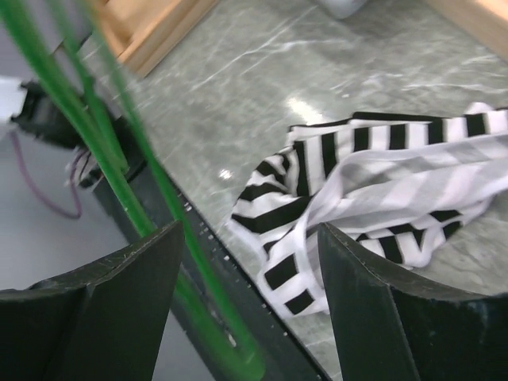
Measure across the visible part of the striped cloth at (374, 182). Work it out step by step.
Actual size ≈ 18.9 cm
Endpoints: (345, 120), (414, 267)
Size in the image = √((414 − 345)² + (267 − 120)²) = 162 px
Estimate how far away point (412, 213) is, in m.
0.286
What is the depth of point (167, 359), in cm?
43.0
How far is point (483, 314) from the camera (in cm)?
4.2
